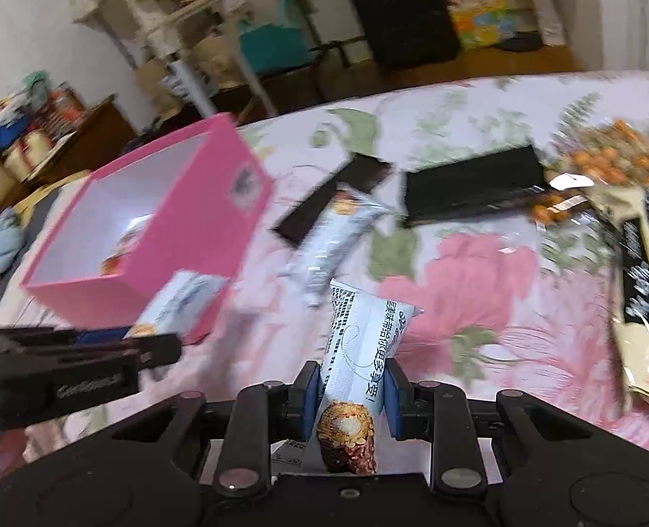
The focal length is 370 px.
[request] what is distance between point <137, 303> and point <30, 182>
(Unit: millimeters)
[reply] Roughly 1236mm in a straight line.
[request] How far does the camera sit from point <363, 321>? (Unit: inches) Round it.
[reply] Roughly 5in.
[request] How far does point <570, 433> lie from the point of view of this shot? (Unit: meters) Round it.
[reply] About 0.06m.
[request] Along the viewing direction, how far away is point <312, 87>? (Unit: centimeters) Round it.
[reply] The camera is 147cm from point <312, 87>.
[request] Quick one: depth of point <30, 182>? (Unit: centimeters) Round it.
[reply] Maybe 103cm.
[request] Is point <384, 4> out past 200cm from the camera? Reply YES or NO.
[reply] NO
